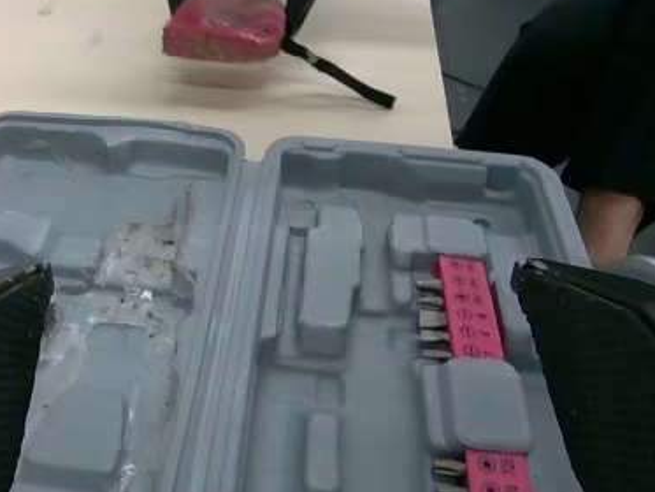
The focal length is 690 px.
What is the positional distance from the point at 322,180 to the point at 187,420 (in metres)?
0.130

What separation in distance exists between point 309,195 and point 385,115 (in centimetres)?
9.2

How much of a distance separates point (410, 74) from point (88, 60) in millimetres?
183

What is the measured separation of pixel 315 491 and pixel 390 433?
0.102 feet

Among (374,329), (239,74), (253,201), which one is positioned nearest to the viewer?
(374,329)

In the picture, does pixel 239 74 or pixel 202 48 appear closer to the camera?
pixel 202 48

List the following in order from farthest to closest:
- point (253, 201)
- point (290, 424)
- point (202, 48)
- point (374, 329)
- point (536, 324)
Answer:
point (202, 48) → point (253, 201) → point (374, 329) → point (290, 424) → point (536, 324)

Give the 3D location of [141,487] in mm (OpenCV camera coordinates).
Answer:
(-52, 68, 190)

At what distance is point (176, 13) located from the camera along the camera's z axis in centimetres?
33.8

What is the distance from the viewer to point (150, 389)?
0.701 ft

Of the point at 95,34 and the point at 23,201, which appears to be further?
the point at 95,34

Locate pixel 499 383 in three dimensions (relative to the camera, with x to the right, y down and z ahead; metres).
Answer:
(0.050, 0.041, 0.213)

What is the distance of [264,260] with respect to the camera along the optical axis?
24.4 cm

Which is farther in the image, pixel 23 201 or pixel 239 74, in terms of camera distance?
pixel 239 74

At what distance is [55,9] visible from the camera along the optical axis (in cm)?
42.3

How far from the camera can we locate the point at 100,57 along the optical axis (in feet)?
1.250

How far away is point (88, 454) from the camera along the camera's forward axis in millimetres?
194

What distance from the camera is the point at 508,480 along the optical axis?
191 millimetres

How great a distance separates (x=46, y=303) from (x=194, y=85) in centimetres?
28.9

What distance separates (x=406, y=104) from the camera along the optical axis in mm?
365

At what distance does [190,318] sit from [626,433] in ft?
0.561

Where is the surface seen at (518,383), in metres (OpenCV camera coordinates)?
(0.056, 0.041, 0.213)

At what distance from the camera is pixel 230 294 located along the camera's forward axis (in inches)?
9.25
